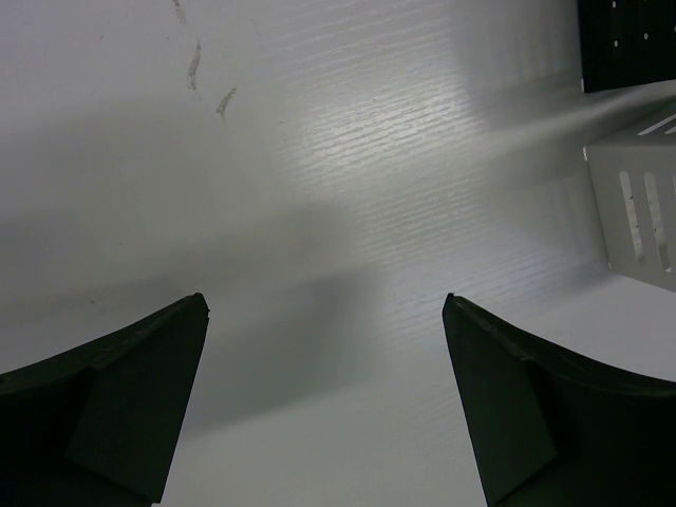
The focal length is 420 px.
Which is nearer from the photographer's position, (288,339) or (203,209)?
(203,209)

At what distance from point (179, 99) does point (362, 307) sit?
0.121 metres

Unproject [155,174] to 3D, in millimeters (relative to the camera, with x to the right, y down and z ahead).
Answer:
(-76, -33, 169)

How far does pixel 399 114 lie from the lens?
0.184 m

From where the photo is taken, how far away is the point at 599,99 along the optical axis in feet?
0.666

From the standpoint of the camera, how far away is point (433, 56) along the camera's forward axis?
0.182m

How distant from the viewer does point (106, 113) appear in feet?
0.527

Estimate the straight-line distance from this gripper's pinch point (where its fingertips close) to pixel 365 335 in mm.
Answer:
62

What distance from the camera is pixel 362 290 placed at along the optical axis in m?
0.199

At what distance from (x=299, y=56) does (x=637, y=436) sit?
0.549ft

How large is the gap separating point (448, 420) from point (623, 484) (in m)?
0.177

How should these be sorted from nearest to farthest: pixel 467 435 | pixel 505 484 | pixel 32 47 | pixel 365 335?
pixel 505 484 → pixel 32 47 → pixel 365 335 → pixel 467 435

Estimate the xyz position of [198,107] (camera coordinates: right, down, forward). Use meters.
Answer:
(-0.058, -0.060, 0.167)

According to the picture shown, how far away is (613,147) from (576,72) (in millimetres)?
41

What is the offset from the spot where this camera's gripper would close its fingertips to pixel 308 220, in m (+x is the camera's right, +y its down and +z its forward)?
(-0.008, -0.034, 0.037)

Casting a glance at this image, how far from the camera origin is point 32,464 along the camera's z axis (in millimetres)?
67

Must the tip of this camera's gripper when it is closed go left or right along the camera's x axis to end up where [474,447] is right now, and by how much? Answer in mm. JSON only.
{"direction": "right", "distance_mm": 45}

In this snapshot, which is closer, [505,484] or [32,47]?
[505,484]

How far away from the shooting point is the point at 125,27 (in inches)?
6.13

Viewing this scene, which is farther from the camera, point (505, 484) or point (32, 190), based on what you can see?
point (32, 190)

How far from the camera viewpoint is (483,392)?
110 mm

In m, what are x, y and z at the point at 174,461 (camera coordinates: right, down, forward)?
(-0.081, 0.100, 0.199)

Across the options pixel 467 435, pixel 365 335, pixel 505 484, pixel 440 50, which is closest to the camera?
pixel 505 484

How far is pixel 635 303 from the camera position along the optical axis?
0.773 feet

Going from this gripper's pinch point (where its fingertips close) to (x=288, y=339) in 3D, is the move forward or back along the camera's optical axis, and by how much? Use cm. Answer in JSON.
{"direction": "forward", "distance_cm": 4.8}

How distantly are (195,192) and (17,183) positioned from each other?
6.6cm

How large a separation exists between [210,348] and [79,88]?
0.119 metres
